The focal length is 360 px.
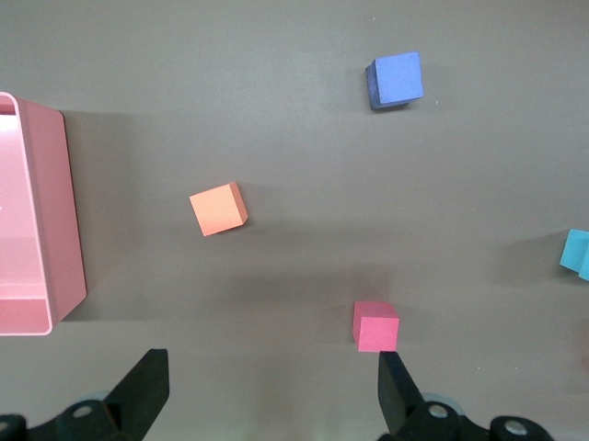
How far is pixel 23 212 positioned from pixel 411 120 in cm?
61.8

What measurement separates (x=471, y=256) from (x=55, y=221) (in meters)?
0.636

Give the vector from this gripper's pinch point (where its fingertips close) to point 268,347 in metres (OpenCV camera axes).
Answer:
(-0.039, 0.149, 0.445)

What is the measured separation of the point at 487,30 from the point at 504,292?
0.412m

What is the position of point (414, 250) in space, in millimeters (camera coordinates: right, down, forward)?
(190, 42, 579)

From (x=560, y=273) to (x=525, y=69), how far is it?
0.336 metres

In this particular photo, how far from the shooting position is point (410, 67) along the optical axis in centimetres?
46.4

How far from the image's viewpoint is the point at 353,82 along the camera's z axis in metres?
0.525

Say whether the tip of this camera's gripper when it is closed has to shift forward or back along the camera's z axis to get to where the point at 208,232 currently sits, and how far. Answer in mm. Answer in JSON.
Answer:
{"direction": "forward", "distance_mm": 341}

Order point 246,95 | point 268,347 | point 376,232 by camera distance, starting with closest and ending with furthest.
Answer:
point 246,95
point 376,232
point 268,347

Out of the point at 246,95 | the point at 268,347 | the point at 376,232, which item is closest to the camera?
the point at 246,95

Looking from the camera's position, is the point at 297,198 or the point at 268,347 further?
the point at 268,347

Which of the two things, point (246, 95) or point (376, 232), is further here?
point (376, 232)

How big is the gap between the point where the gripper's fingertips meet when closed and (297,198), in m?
0.407

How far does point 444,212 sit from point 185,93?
0.439 metres

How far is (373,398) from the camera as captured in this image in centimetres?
63.2

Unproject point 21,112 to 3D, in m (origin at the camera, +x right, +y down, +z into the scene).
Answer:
(-0.339, -0.138, 0.434)

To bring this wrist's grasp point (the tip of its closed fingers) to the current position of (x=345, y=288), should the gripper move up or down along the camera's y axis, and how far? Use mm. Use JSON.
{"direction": "down", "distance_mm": 44}

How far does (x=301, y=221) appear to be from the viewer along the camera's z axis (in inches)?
22.27

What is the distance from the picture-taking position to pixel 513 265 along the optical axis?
0.587m

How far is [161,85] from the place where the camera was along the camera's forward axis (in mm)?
521

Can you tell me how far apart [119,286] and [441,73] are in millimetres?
605

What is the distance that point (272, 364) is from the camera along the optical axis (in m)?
0.616

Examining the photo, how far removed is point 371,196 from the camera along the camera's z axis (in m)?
0.559

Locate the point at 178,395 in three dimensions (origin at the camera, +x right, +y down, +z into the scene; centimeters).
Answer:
(-21.1, 30.2, 62.5)

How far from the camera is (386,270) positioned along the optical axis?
1.918 ft

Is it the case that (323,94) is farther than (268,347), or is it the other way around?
(268,347)
